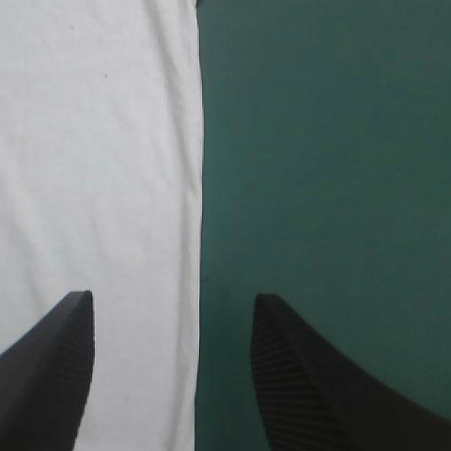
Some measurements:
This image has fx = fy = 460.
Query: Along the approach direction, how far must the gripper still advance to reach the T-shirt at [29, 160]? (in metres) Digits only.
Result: 0.257
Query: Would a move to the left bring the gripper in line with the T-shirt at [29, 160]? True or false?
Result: True.
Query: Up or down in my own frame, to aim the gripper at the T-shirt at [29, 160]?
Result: down
